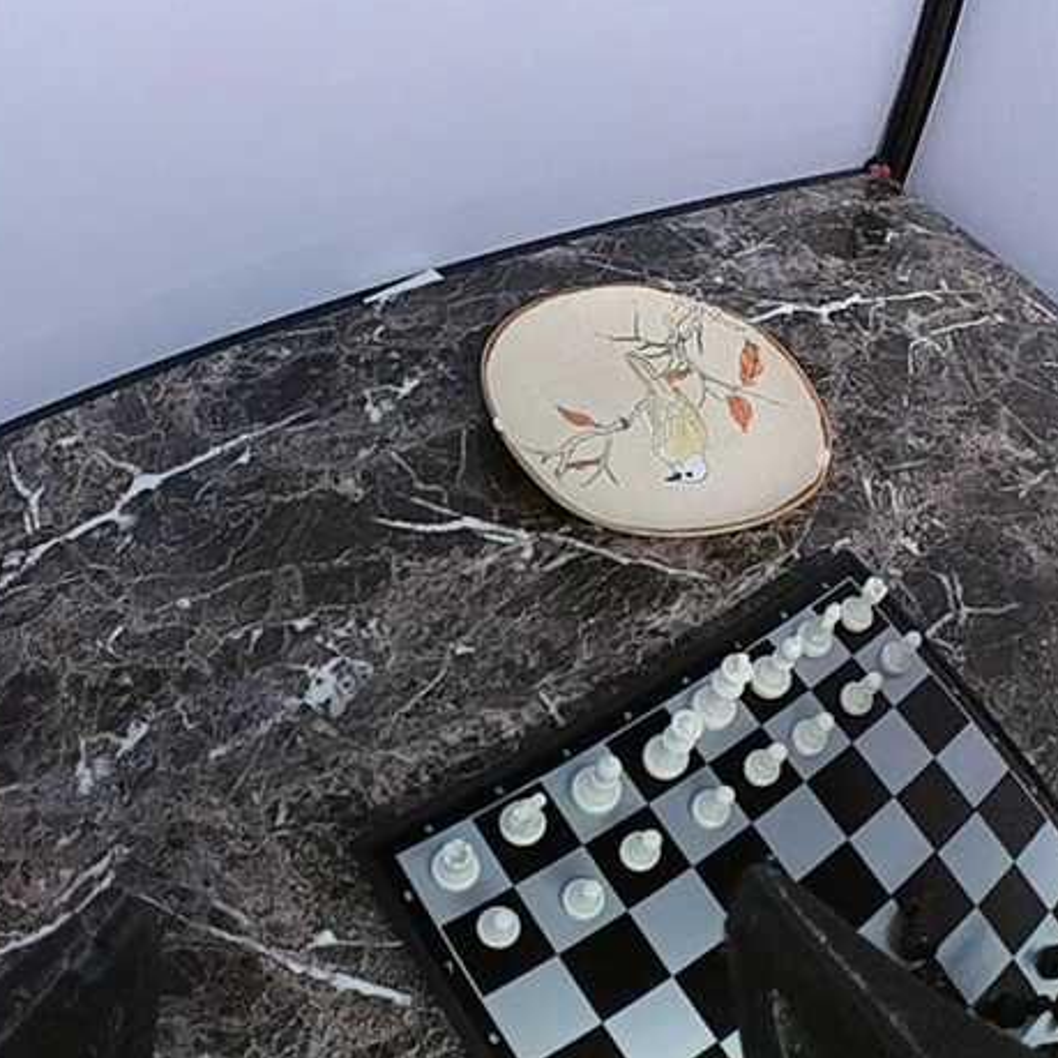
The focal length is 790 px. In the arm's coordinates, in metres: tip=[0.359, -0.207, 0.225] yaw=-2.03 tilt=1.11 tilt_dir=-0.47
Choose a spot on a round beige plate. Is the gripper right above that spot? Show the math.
Round beige plate: at (644, 404)
Going straight down, the gripper lands at: (439, 1017)
Error right in the picture ≈ 0.122 m
Error up in the picture ≈ 0.309 m
Picture right, in the arm's axes = (cos(yaw), sin(yaw)) = (cos(-2.03), sin(-2.03)) = (-0.443, -0.896)
Picture up, in the arm's axes = (-sin(yaw), cos(yaw)) = (0.896, -0.443)
Move = error right × picture right + error up × picture up = 0.122 × (-0.443, -0.896) + 0.309 × (0.896, -0.443) = (0.223, -0.246) m
Target = tip + move = (0.359, -0.207) + (0.223, -0.246) = (0.582, -0.453) m
Length of the move = √(0.223² + (-0.246)²) = 0.332 m
Lined up (within 0.02 m)? 0.332 ≥ 0.02, so no
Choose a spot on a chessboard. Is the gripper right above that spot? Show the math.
Chessboard: at (916, 807)
Going straight down, the gripper lands at: (439, 1017)
Error right in the picture ≈ 0.208 m
Error up in the picture ≈ 0.063 m
Picture right, in the arm's axes = (cos(yaw), sin(yaw)) = (cos(-2.03), sin(-2.03)) = (-0.443, -0.896)
Picture up, in the arm's axes = (-sin(yaw), cos(yaw)) = (0.896, -0.443)
Move = error right × picture right + error up × picture up = 0.208 × (-0.443, -0.896) + 0.063 × (0.896, -0.443) = (-0.036, -0.214) m
Target = tip + move = (0.359, -0.207) + (-0.036, -0.214) = (0.323, -0.421) m
Length of the move = √((-0.036)² + (-0.214)²) = 0.217 m
Lined up (within 0.02 m)? 0.217 ≥ 0.02, so no
